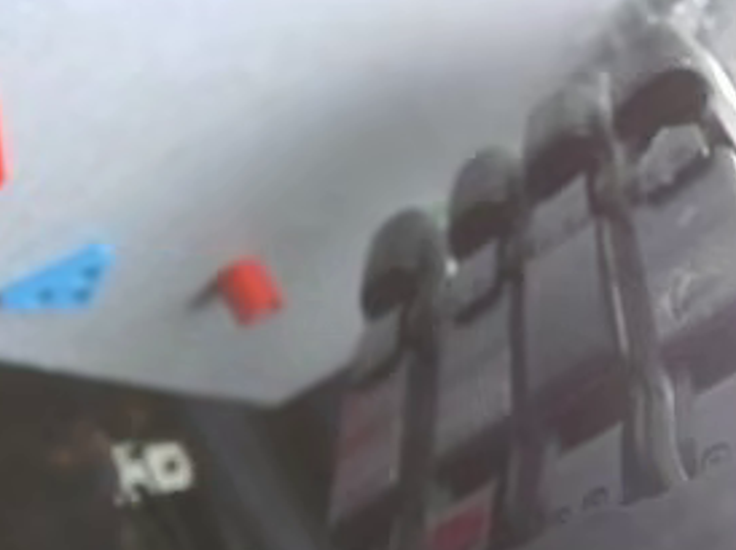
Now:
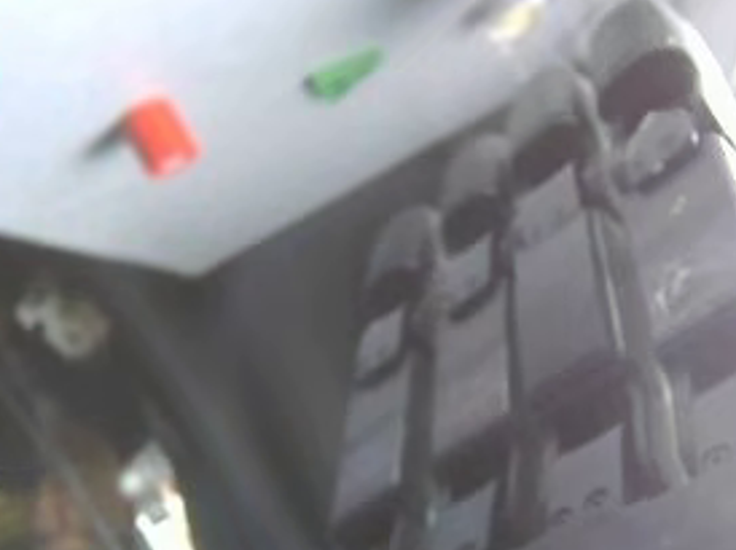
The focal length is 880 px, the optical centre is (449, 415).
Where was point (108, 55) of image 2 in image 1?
[209, 229]
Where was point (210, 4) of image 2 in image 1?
[297, 183]
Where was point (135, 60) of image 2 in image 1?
[231, 231]
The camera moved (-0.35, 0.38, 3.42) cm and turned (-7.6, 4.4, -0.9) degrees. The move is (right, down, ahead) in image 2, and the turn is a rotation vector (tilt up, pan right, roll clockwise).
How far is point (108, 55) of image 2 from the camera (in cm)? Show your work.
Match in image 1: (209, 229)
Lens distortion: small
With the camera's turn undone = (209, 229) rotated by (7.6, -4.4, 0.9) degrees = (128, 92)
Shift in y = 92 - 55 = 37 px
Pixels from centre = 92 - 415 = -323 px
Depth = (focal length × move down - pixels from centre × move ahead) / shift = (880 × 0.38 - (-323) × 3.42) / 37 = (334.4 - (-1104.66)) / 37 = 1439.06 / 37 = 38.9 cm
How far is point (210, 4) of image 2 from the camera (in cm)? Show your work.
Match in image 1: (297, 183)
Lens distortion: small
With the camera's turn undone = (297, 183) rotated by (7.6, -4.4, 0.9) degrees = (222, 45)
Shift in y = 45 - 4 = 41 px
Pixels from centre = 45 - 415 = -370 px
Depth = (focal length × move down - pixels from centre × move ahead) / shift = (880 × 0.38 - (-370) × 3.42) / 41 = (334.4 - (-1265.4)) / 41 = 1599.8 / 41 = 39.0 cm
